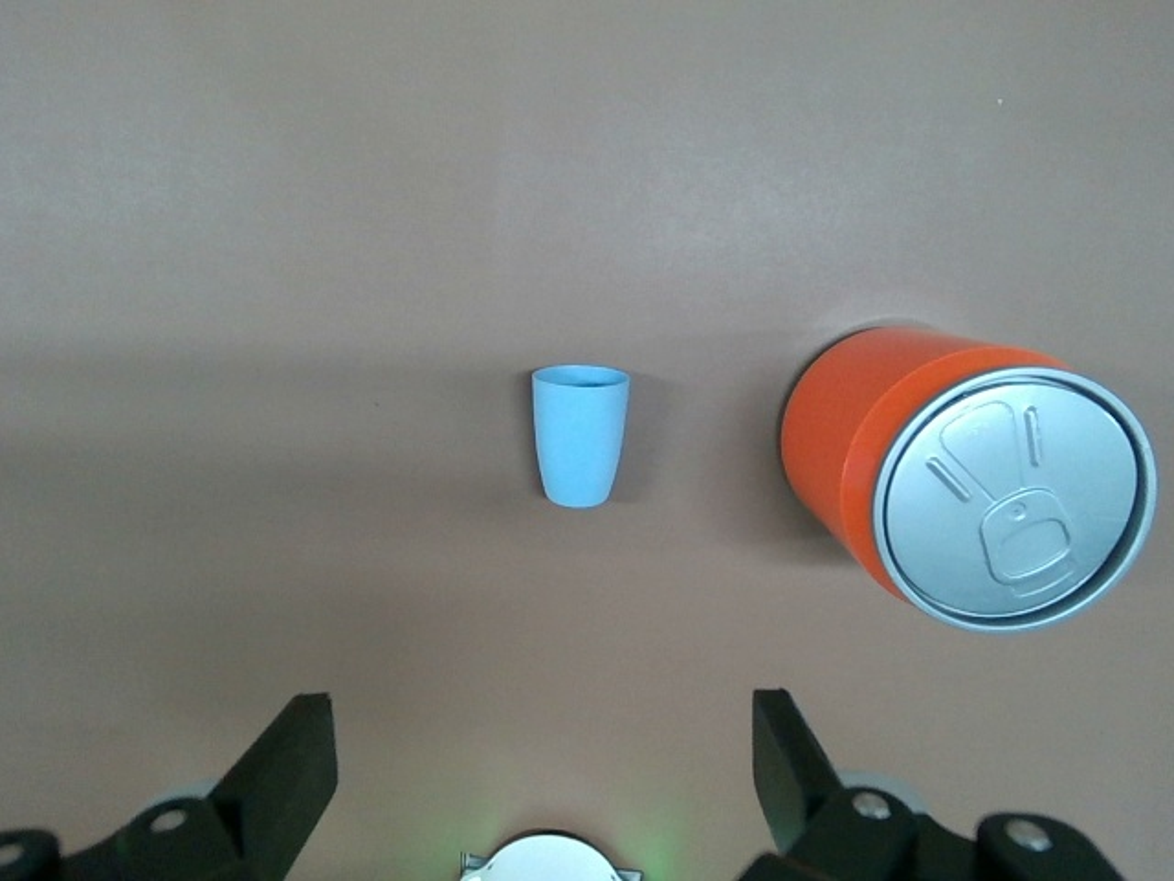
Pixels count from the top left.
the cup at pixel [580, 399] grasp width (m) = 0.070
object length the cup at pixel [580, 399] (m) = 0.120
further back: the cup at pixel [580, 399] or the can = cup
